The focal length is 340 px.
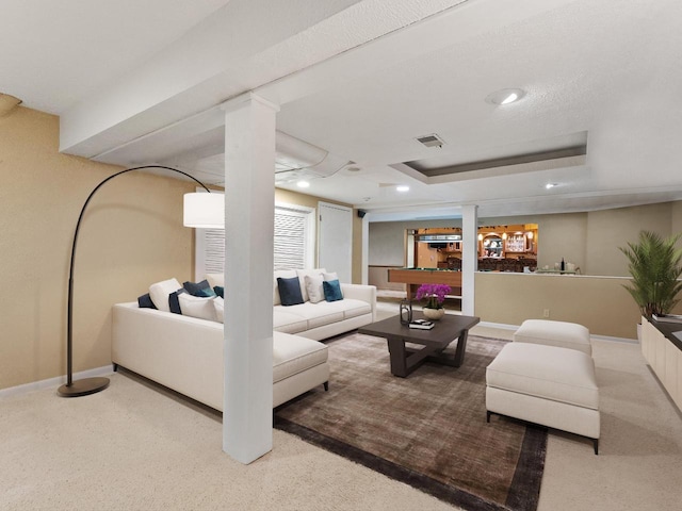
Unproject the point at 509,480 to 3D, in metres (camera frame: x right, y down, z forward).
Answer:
(0.92, 1.23, 1.85)

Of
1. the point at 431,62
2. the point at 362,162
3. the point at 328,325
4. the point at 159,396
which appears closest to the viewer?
the point at 431,62

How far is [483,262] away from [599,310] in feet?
16.5

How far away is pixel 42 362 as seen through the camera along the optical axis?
3.12 meters

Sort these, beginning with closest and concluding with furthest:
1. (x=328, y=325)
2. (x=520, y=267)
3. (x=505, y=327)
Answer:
(x=328, y=325), (x=505, y=327), (x=520, y=267)

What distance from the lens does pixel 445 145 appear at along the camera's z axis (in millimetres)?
3393

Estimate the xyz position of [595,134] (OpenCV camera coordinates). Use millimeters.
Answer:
(2213, -1053, 2955)

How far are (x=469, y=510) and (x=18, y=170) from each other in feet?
13.6

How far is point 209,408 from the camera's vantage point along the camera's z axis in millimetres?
2723

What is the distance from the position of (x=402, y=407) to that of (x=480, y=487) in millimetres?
979

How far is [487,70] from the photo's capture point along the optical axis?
2023 millimetres

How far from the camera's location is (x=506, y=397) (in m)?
2.42

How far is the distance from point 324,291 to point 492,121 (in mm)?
3517

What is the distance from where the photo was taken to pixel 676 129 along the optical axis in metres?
2.72

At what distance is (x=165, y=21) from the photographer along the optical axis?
189 centimetres

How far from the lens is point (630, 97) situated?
226cm

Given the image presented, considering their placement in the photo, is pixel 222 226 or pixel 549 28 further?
pixel 222 226

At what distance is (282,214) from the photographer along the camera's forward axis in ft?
19.0

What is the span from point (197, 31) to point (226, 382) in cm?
206

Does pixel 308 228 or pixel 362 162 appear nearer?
pixel 362 162

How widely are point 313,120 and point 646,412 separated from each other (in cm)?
357

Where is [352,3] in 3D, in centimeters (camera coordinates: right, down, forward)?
(4, -95, 128)

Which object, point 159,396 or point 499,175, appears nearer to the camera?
point 159,396
